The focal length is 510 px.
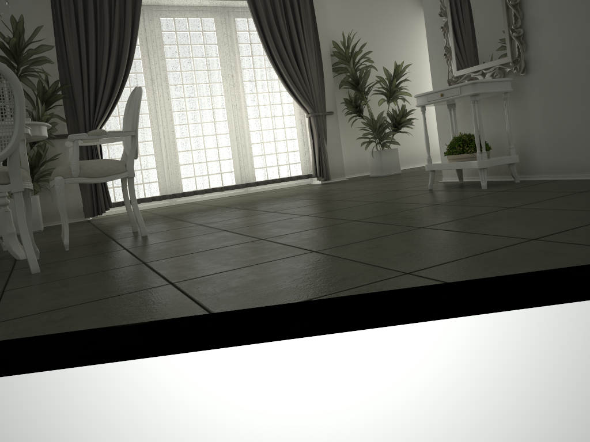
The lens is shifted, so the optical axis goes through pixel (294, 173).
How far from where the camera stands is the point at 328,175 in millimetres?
6809

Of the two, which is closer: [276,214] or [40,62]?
[276,214]

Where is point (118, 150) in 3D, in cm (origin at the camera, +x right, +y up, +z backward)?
(-203, 26, -585)

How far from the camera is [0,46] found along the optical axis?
463cm

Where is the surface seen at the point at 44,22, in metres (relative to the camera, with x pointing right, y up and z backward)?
(-2.74, 1.65, -5.56)

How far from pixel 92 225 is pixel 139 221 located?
66.1 inches

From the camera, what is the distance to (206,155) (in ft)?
20.5

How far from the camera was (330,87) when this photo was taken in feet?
23.4

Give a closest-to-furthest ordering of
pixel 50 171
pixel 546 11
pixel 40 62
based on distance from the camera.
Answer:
1. pixel 546 11
2. pixel 40 62
3. pixel 50 171

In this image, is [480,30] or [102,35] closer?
[480,30]

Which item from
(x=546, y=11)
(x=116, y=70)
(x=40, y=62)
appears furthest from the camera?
(x=116, y=70)

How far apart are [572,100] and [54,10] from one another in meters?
5.07

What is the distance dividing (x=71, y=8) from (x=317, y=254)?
4675 mm

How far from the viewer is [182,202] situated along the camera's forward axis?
253 inches

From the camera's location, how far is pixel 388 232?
2.41m

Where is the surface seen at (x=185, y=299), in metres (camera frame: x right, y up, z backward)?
(-0.35, -0.41, -1.64)

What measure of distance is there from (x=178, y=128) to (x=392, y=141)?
9.30 feet

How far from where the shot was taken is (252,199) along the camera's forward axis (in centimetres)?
566

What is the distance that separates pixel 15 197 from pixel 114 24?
3653 mm

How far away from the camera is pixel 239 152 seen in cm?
640

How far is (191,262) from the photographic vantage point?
228 cm

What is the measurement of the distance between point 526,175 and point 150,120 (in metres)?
4.06

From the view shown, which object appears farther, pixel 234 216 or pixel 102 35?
pixel 102 35
